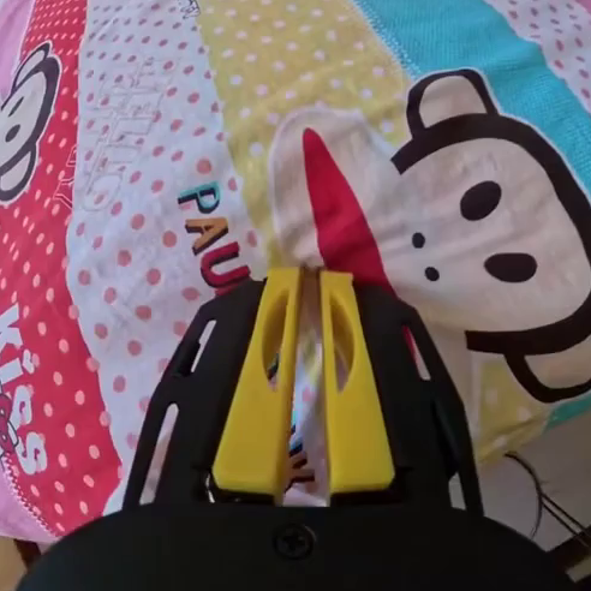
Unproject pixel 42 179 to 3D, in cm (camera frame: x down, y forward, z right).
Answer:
(-9.2, 22.4, -20.9)

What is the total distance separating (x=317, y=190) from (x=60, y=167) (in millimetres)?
209

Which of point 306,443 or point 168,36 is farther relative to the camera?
point 168,36

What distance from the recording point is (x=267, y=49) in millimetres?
204

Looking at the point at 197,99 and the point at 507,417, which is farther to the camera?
the point at 197,99

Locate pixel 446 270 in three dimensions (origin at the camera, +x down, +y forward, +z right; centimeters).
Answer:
(-1.2, 15.8, 7.5)

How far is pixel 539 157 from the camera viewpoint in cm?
16.3

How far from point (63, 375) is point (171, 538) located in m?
0.183

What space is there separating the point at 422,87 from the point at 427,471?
216mm

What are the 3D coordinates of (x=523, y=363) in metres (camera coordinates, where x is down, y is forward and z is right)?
(0.036, 0.149, 0.117)

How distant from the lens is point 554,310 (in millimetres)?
149

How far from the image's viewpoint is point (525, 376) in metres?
0.149

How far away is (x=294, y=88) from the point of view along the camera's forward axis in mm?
194

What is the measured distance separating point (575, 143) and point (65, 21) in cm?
52.9

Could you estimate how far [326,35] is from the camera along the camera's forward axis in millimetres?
201

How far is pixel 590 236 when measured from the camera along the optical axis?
14.8cm

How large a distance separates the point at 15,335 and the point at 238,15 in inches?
11.76

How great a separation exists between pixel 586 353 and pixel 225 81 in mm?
284

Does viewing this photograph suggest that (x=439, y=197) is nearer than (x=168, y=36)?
Yes

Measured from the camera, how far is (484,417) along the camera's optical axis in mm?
151

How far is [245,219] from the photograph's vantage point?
17.7 centimetres
